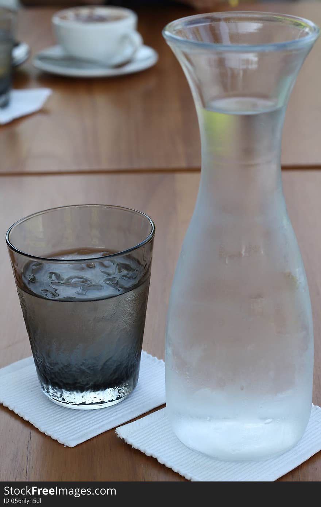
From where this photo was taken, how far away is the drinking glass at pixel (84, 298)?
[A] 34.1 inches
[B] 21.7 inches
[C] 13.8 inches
B

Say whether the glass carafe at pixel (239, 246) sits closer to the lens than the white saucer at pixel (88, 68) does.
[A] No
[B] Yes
B

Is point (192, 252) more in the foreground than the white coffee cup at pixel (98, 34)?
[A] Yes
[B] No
A

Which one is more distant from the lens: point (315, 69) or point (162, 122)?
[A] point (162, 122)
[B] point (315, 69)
B

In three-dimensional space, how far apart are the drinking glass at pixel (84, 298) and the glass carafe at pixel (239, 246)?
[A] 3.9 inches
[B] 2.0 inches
A

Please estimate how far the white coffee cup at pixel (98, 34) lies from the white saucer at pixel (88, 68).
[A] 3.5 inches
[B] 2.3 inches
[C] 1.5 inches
B

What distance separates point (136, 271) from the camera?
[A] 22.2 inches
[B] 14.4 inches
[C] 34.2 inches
A

